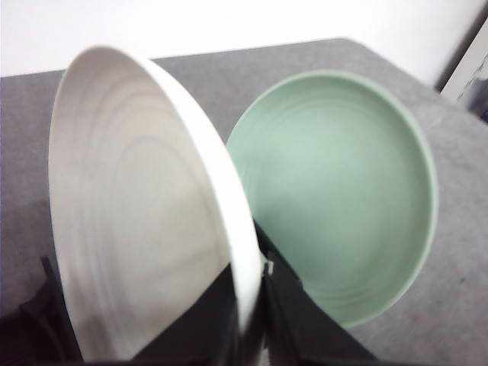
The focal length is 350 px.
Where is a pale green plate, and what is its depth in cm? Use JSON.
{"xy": [332, 159], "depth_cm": 29.9}
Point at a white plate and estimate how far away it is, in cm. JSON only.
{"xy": [151, 213], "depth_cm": 17.6}
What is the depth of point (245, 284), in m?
0.095
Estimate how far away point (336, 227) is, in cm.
29.4
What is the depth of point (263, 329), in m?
0.107
